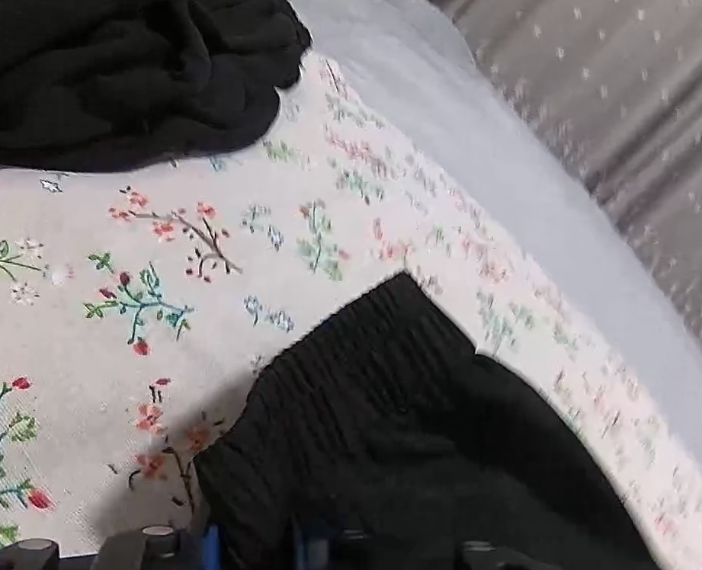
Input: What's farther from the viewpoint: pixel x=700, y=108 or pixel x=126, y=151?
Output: pixel x=700, y=108
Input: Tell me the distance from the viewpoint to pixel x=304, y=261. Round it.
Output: 26 cm
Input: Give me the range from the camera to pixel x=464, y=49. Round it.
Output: 115 cm
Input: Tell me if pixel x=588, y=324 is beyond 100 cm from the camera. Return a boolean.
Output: false
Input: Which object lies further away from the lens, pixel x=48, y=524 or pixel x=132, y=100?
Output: pixel x=132, y=100
